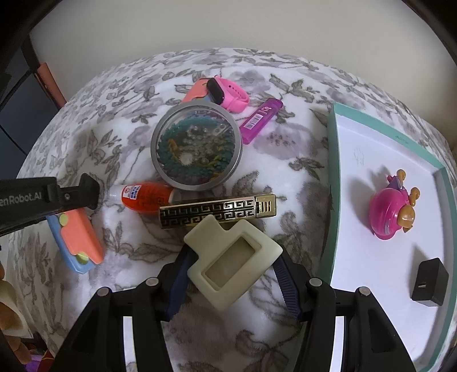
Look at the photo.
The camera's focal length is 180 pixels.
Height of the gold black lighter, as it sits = 32 millimetres.
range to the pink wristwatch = 161 millimetres.
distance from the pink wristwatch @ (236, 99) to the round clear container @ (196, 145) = 82 millimetres.
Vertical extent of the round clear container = 52 millimetres.
